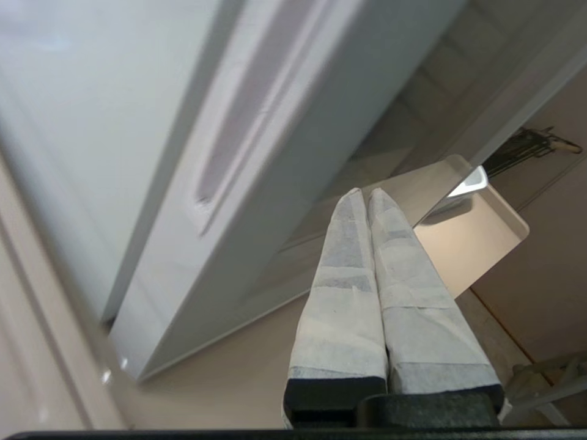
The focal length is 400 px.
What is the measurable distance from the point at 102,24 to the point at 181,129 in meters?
0.06

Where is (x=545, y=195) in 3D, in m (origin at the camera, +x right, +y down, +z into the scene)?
(1.161, -0.115, 1.734)

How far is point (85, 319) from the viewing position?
11.78 inches

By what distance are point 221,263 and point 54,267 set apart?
0.591ft

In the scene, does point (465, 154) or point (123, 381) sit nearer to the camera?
point (123, 381)

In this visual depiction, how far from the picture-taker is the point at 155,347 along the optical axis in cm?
24.8

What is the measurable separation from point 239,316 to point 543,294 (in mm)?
2027

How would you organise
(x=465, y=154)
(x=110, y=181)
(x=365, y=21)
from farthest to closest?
1. (x=465, y=154)
2. (x=110, y=181)
3. (x=365, y=21)

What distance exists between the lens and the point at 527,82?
354mm

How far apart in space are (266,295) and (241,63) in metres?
0.21

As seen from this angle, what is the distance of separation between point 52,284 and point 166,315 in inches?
4.86

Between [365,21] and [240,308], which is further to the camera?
[240,308]

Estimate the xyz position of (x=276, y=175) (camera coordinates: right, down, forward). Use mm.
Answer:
(-6, -18, 161)

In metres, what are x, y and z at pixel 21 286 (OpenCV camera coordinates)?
(-0.183, 0.045, 0.290)

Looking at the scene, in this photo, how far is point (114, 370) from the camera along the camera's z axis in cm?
29.9

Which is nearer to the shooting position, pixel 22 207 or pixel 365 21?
pixel 365 21

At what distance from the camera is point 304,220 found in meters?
0.23

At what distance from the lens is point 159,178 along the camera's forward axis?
0.626ft

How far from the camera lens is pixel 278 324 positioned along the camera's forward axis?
15.40 inches

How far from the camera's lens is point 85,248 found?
265mm

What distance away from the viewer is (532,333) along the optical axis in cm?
194.6

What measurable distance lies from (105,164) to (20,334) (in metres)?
0.14

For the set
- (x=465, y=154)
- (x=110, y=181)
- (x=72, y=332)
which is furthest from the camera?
(x=465, y=154)
